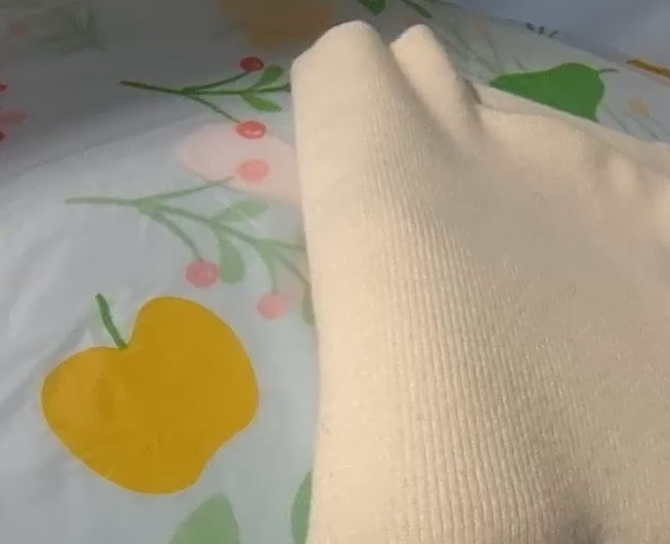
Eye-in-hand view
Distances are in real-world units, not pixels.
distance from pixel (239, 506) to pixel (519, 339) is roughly 0.087m
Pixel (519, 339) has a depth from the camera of 0.173m.
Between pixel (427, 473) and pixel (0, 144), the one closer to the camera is pixel (427, 473).
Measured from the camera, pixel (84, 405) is 0.193m away.
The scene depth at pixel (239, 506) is 0.180m.
